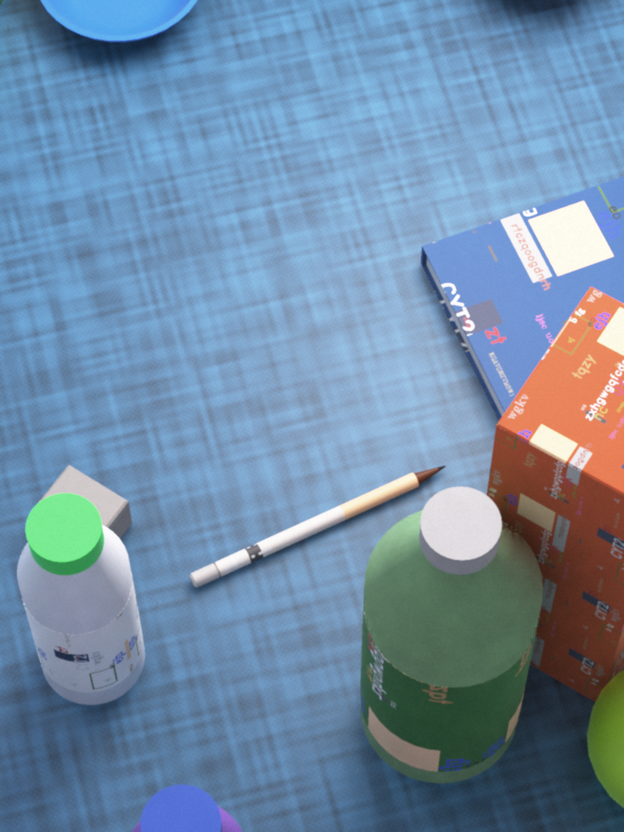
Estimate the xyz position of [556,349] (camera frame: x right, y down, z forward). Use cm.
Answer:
(9.3, -2.5, 89.8)

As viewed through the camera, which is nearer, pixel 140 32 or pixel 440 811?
pixel 440 811

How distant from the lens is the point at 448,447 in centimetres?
109.9

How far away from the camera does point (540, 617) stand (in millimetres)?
1000

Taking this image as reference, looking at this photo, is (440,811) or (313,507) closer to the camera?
(440,811)

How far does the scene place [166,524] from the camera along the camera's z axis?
1081mm

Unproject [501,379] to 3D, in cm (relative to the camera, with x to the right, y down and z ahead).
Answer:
(8.8, -1.7, 109.7)

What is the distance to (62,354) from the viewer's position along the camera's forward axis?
1.12 meters

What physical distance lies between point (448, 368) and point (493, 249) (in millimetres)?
63

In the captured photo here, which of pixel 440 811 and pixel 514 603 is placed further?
pixel 440 811

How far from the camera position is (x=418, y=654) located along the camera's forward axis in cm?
90.6

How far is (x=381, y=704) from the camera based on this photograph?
3.194 feet

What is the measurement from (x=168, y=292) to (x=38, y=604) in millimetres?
231

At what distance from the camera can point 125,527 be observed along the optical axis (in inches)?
42.33

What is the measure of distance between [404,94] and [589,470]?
37.2 centimetres

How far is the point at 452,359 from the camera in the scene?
1121mm

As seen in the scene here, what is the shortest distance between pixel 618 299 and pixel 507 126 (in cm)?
12.1

